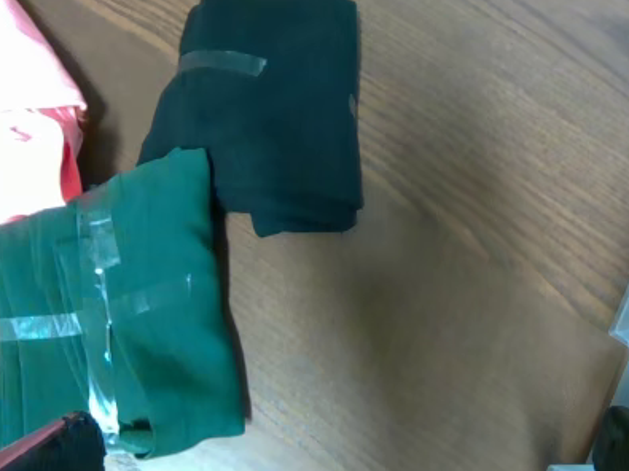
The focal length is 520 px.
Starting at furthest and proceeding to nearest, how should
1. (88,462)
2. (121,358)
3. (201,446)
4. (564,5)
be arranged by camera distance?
(564,5)
(201,446)
(121,358)
(88,462)

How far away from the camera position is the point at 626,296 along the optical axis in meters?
0.366

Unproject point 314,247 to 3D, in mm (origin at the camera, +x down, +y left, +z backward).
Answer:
(9, 0, -361)

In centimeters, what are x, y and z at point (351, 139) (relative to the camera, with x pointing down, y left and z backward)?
(-6.5, -2.5, -35.5)

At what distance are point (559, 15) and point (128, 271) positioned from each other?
40.9 centimetres

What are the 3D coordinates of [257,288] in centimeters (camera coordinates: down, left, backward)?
(3.6, 3.8, -34.8)

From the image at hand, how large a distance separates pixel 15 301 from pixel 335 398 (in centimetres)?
19.5

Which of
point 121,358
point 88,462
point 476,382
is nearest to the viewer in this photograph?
point 88,462

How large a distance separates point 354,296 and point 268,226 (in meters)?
0.076

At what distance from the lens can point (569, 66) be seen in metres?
0.428

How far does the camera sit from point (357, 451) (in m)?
0.321

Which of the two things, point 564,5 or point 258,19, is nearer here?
point 258,19

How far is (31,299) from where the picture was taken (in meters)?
0.290

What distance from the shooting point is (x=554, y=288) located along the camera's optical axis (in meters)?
0.365

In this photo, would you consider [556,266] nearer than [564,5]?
Yes

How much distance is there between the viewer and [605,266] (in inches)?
14.72

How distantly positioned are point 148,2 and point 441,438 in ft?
1.268

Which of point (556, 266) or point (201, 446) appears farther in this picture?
point (556, 266)

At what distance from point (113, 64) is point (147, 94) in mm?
36

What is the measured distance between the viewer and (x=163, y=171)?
316mm

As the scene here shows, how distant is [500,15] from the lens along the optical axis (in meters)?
0.438

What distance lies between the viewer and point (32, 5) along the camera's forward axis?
1.319 feet

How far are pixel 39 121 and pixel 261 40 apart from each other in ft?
0.493
